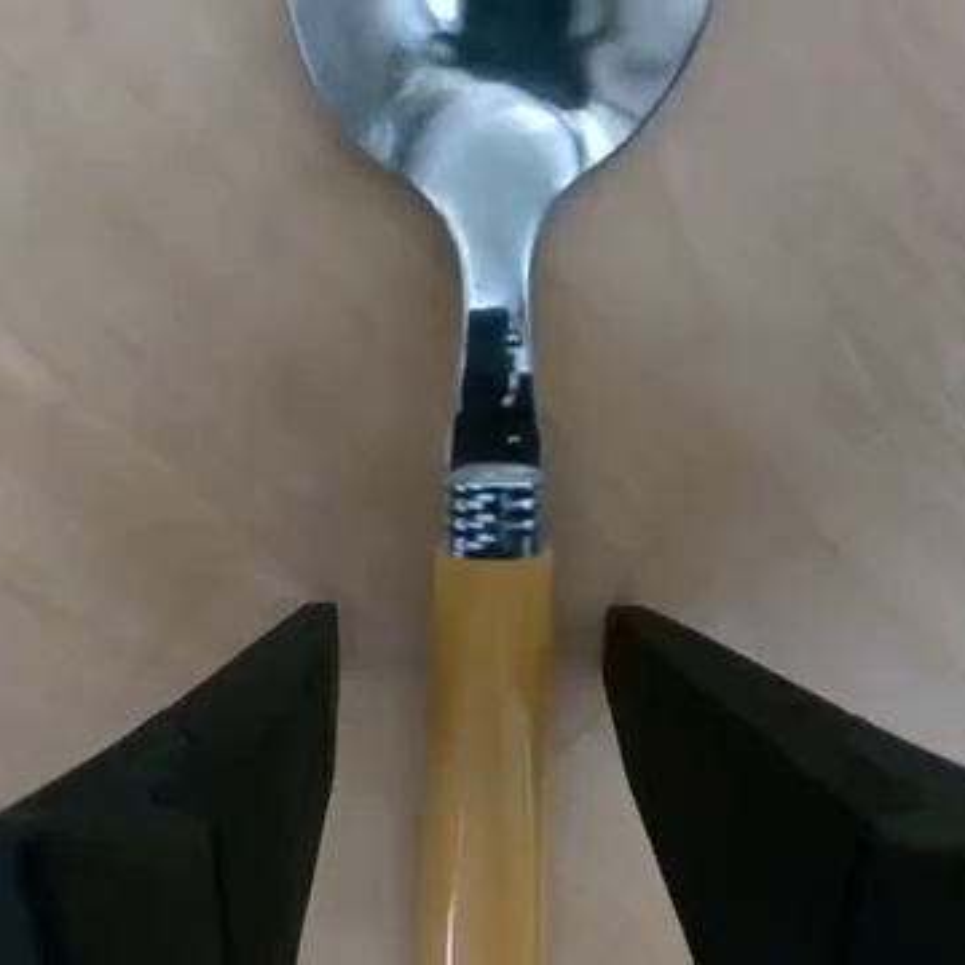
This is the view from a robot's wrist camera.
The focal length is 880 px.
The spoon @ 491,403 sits 9.1 centimeters from the camera.
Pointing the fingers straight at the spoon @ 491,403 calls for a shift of 0.1 centimeters right and 3.2 centimeters up.
